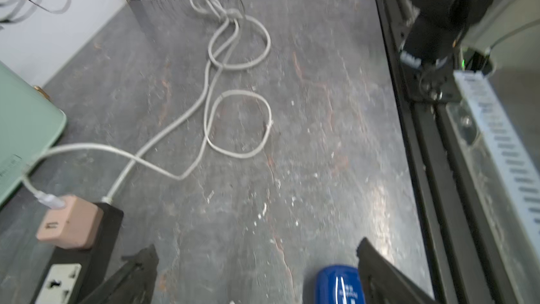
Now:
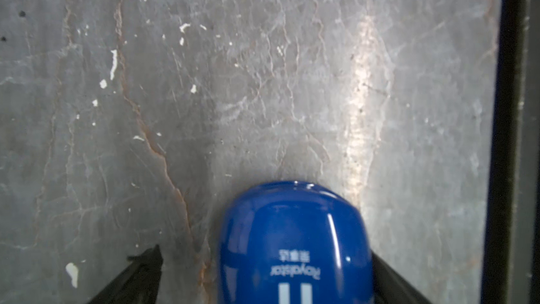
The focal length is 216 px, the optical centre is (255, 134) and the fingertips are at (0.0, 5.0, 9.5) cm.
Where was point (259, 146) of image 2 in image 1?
[325, 252]
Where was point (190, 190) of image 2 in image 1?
[294, 269]
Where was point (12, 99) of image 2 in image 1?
[220, 217]
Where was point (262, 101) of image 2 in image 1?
[325, 232]
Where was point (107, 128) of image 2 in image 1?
[259, 235]
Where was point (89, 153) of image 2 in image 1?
[249, 245]
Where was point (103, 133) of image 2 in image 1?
[257, 237]
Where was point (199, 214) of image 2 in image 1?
[298, 282]
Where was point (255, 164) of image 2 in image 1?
[323, 260]
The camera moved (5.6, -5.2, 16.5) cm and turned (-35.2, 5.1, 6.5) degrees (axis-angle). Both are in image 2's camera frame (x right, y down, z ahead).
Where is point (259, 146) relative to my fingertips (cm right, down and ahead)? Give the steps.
Same point in image 1: (325, 252)
Lens distortion: small, but non-square pixels can throw off triangulation
Estimated depth ~ 10.0 cm
Right of the camera = (x - centre x) * depth / focal length = (259 - 255) * 10.0 / 216 = 0.2 cm
Down from the camera = (y - centre y) * depth / focal length = (146 - 134) * 10.0 / 216 = 0.6 cm
From the fingertips = (right, down, depth) - fingertips = (0.2, 0.6, 10.0) - (0.0, 5.0, 9.5) = (0.2, -4.4, 0.5) cm
Is that point where the fingertips would close? no
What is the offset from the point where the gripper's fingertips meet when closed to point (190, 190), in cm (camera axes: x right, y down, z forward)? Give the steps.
Same point in image 1: (294, 269)
Lens distortion: small
With the camera's turn undone = (294, 269) rotated by (35.2, -5.1, -6.5) degrees = (275, 118)
Disparity in x = 275 - 190 = 85 px
Pixels from centre = 275 - 255 = 20 px
Depth = (focal length * move right - pixels from centre * move ahead) / disparity = (216 * 5.6 - 20 * 16.5) / 85 = (1209.6 - 330) / 85 = 879.6 / 85 = 10.3 cm
Right of the camera ~ -3.2 cm
Down from the camera ~ 2.5 cm
From the fingertips = (right, down, depth) - fingertips = (-3.2, 2.5, 10.3) - (0.0, 5.0, 9.5) = (-3.2, -2.5, 0.8) cm
Is that point where the fingertips would close? no
